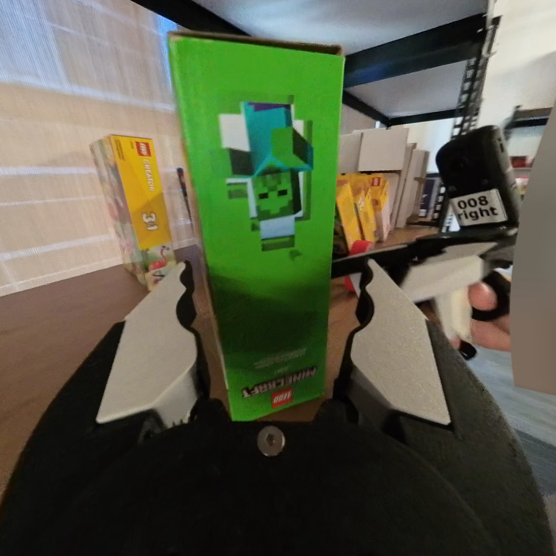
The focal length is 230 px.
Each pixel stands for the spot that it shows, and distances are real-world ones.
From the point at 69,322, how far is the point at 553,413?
239.8 cm

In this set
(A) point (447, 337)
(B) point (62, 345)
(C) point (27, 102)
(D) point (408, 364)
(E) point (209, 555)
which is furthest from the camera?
(C) point (27, 102)

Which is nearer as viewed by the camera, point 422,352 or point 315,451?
point 315,451

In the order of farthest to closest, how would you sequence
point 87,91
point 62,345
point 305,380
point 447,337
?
point 87,91, point 62,345, point 305,380, point 447,337

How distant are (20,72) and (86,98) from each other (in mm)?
91

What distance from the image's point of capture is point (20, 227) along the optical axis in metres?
0.446

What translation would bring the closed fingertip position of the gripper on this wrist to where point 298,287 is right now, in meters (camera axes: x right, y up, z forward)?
(0.015, -0.021, 0.010)

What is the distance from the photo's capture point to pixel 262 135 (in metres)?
0.116

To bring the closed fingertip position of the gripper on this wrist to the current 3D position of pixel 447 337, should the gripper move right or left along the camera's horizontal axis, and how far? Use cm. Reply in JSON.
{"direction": "right", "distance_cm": 11.4}

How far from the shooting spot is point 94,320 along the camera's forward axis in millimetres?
367

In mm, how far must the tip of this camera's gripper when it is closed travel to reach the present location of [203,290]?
335

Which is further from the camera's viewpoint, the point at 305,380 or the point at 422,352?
the point at 305,380

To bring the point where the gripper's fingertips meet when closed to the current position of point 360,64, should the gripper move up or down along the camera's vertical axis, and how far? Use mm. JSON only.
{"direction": "up", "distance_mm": 774}

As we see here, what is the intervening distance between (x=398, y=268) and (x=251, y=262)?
6.08 inches

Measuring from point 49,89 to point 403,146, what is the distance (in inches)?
28.28

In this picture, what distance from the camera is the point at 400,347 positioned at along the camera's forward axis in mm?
75

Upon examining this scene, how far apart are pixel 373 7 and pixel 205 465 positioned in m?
0.974

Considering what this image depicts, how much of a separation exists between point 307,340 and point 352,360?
0.119 metres

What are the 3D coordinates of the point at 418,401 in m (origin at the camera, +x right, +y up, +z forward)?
(0.037, -0.032, 0.061)

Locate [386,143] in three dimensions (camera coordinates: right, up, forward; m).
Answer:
(0.252, 0.312, 0.540)

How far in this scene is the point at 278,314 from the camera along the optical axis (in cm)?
16.8

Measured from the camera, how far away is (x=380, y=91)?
4.135 ft

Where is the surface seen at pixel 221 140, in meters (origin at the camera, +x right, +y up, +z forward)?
(-0.027, 0.065, 0.111)

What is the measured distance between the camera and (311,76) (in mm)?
111

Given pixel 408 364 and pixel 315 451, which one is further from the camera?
pixel 408 364

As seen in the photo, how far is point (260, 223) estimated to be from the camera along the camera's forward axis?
13.4 cm

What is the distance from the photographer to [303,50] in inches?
4.16
